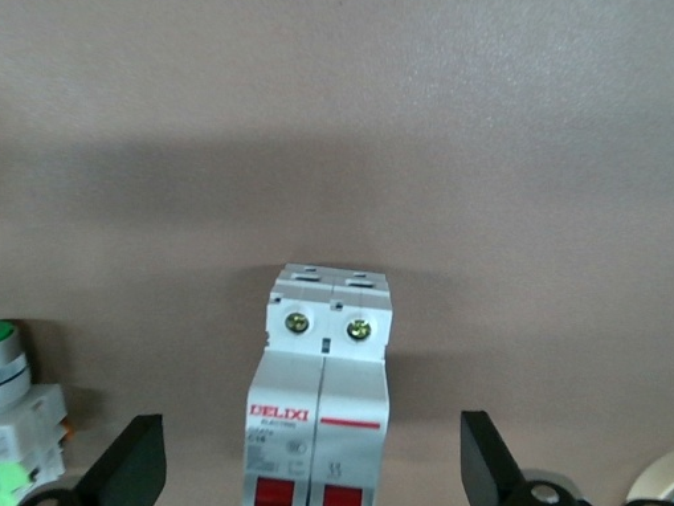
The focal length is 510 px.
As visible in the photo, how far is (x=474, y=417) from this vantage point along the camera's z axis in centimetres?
14.3

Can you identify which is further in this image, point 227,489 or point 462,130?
point 227,489

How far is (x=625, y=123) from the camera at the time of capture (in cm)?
17.0

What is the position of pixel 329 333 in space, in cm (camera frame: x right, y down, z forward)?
(-0.2, 2.3, 14.9)

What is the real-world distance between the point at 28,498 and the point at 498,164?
0.159 m

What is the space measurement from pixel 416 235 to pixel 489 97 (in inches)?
2.09

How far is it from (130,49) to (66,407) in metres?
0.141

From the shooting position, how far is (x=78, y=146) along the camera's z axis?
18.0cm

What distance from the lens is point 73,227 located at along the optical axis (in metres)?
0.188

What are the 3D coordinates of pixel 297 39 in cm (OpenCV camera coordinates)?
(-1.3, -7.1, 16.8)

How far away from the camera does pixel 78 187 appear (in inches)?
7.24

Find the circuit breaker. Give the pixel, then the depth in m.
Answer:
(322, 420), 0.131 m

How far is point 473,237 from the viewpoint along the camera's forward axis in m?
0.182

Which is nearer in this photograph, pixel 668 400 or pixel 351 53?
pixel 351 53

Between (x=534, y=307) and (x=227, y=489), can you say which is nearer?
(x=534, y=307)

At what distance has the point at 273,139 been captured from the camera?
0.580ft

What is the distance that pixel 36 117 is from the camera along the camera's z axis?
178 millimetres

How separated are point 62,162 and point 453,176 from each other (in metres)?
0.138
